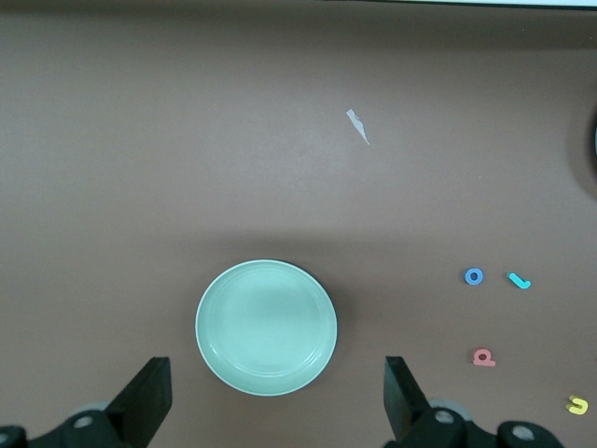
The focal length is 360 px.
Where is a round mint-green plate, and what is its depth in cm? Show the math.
Location: (266, 326)
Edge pixels: (196, 327), (336, 327)
Span in the image = 336 - 196 = 140 px
Physical span ≈ 19.6 cm
Distance = focal length * physical span / span in the image = 360 * 19.6 / 140 = 50.4 cm
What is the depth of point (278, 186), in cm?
50.6
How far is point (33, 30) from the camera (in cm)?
49.0
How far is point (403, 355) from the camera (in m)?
0.528
